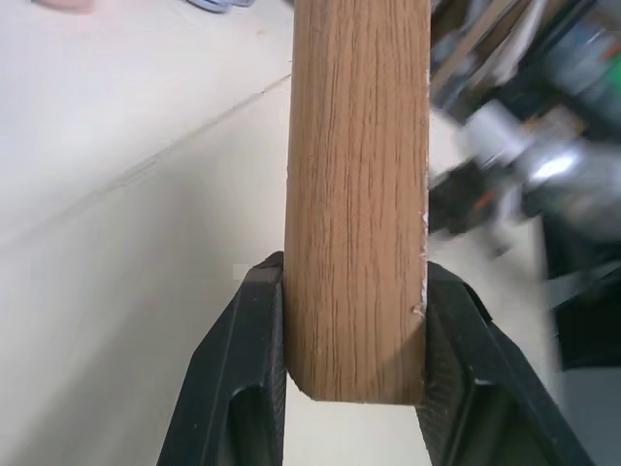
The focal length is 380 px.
Seen from the camera, pixel (x=207, y=109) lies at a depth of 33.4 centimeters.
Measured from the camera, pixel (x=495, y=205) is 29.8 centimeters away.
Pixel (x=314, y=39) lies at roughly 8.6 centimeters from the camera.
The camera depth at pixel (x=410, y=257) is 7.6 centimeters.
The camera's distance to pixel (x=326, y=102) comes out to 8.3 centimeters.
Seen from the camera, pixel (x=445, y=316) lies at a depth of 7.1 centimeters.
Along the camera's viewing axis, pixel (x=367, y=116) is 8.2 centimeters out.
